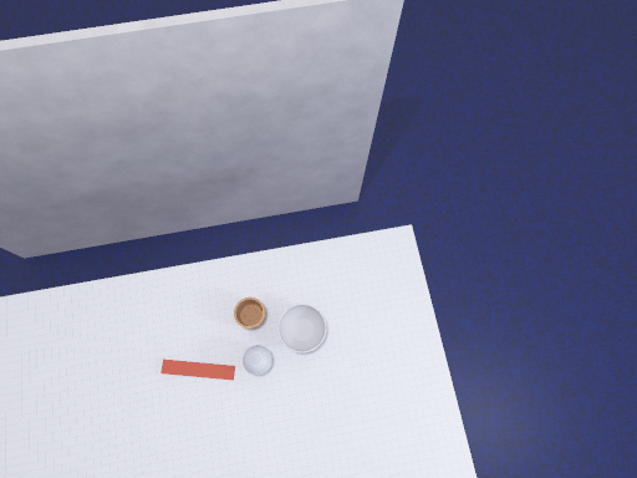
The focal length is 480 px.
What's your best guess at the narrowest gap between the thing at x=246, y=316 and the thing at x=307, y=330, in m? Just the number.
0.030
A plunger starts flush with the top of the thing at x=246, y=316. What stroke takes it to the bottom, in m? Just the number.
0.034
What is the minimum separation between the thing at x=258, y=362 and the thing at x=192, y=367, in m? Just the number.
0.023
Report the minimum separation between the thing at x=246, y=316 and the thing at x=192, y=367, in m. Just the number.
0.075
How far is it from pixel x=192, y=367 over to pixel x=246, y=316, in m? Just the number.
0.144
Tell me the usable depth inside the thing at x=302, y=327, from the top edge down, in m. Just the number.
0.029
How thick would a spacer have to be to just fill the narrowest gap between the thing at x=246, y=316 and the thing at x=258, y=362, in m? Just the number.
0.033
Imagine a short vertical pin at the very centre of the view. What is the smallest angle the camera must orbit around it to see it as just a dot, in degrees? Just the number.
17
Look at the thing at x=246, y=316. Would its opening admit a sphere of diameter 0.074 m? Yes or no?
no
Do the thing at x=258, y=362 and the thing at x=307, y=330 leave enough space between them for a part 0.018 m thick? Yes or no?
yes
